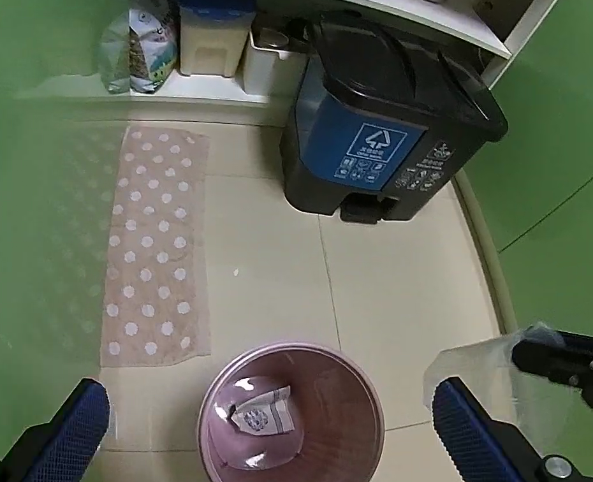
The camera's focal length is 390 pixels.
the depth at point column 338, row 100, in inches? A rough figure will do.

Roughly 24 in from the viewpoint.

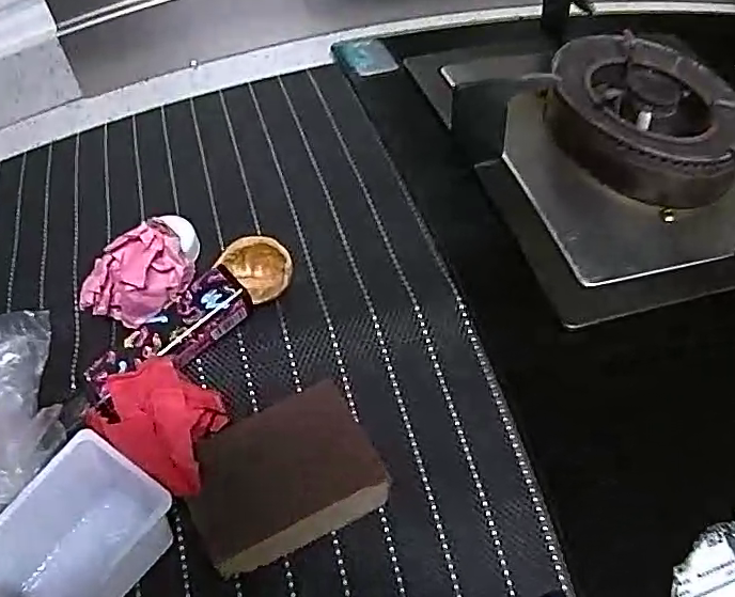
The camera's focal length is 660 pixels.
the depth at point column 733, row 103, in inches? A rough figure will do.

Roughly 13 in from the viewpoint.

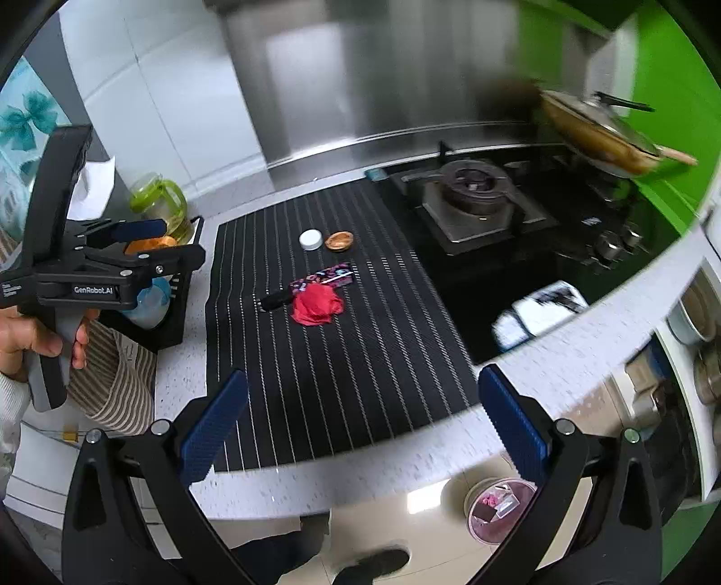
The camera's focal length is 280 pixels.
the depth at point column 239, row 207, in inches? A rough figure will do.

Roughly 20 in from the viewpoint.

